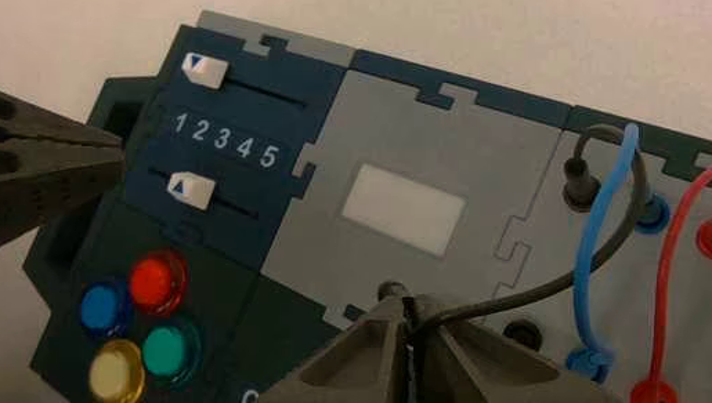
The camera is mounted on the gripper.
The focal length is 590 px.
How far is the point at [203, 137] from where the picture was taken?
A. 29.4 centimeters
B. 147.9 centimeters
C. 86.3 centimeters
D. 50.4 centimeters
A
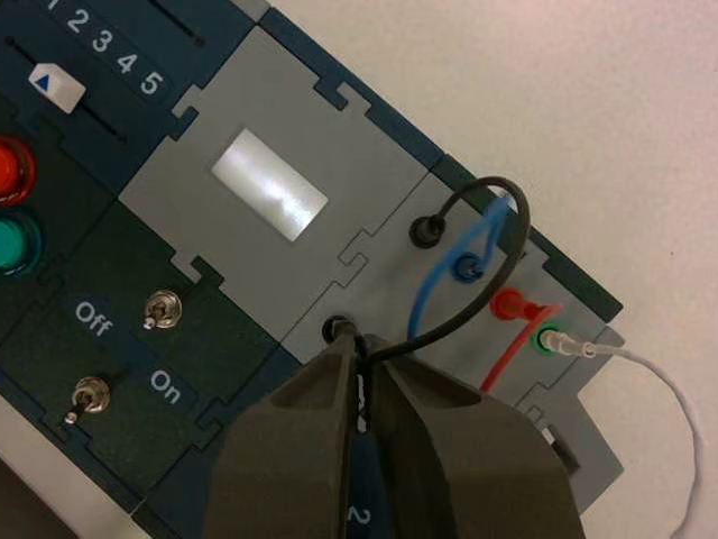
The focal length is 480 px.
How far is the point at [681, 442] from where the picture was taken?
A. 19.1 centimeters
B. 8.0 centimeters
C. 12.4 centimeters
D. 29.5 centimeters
D
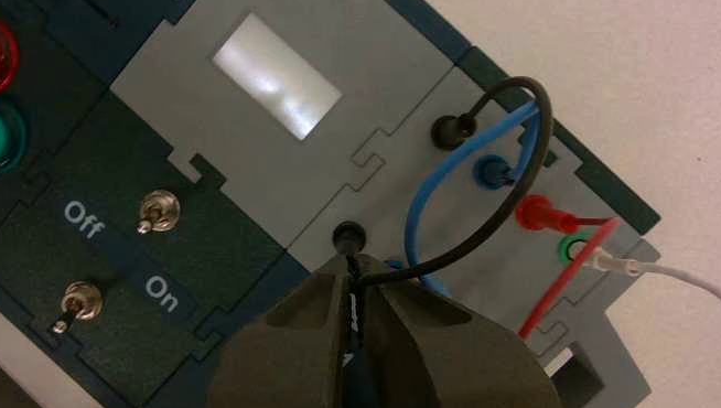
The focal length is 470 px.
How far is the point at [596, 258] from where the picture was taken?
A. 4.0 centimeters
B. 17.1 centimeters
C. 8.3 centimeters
B
